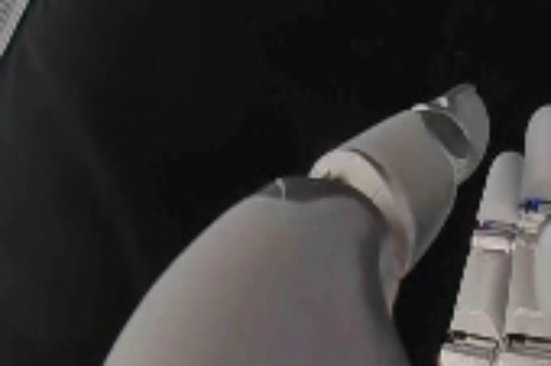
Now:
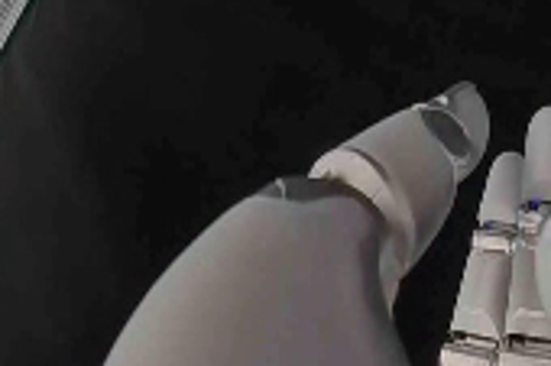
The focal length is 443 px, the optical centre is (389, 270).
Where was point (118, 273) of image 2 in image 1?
[137, 246]
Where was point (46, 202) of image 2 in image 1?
[63, 182]
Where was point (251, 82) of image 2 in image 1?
[265, 50]
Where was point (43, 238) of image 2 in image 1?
[61, 217]
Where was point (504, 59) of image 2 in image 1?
[517, 17]
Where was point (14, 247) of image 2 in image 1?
[32, 229]
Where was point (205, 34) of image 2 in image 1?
[217, 5]
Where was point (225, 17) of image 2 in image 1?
out of view
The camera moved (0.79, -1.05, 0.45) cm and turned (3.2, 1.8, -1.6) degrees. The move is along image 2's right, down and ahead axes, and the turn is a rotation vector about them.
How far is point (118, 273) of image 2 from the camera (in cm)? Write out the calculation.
Same point in image 1: (137, 246)
Lens distortion: too large to triangulate
Depth ≈ 64.2 cm
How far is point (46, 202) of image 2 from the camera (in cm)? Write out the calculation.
Same point in image 1: (63, 182)
Lens distortion: too large to triangulate
Depth ≈ 72.3 cm
